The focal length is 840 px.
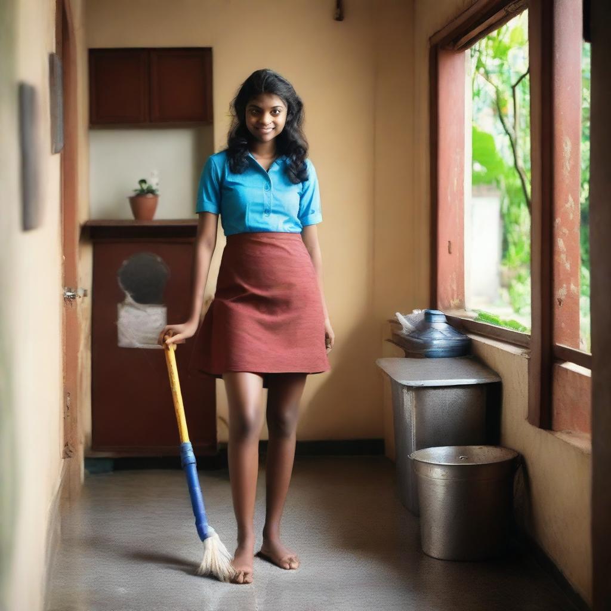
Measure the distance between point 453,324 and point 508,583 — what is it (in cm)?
150

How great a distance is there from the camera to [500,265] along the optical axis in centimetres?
948

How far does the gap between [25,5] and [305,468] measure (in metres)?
2.91

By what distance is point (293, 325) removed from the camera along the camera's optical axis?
2.87 m

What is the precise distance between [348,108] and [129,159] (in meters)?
1.23

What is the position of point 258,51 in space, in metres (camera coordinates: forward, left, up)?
(4.52, 0.26, 1.37)

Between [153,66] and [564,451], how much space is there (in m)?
3.00

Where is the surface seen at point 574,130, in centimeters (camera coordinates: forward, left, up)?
(287, -92, 60)

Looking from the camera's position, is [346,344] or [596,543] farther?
[346,344]

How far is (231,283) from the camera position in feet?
9.43

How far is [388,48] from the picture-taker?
15.1 ft

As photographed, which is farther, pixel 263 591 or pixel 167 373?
pixel 167 373

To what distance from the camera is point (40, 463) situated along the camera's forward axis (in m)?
2.44

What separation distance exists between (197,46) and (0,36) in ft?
9.70

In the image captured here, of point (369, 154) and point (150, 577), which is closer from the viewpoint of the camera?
point (150, 577)

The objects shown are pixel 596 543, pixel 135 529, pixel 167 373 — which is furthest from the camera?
pixel 167 373

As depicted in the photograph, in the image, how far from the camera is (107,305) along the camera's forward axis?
14.8 feet

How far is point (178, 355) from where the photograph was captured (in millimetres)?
4535

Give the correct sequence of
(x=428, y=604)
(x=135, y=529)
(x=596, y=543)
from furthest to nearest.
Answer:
(x=135, y=529) → (x=428, y=604) → (x=596, y=543)

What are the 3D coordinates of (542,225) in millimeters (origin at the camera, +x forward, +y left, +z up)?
(2891, -815, 276)

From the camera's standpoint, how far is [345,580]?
9.27ft

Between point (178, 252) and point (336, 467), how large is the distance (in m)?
1.43

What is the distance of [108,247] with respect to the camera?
452 centimetres
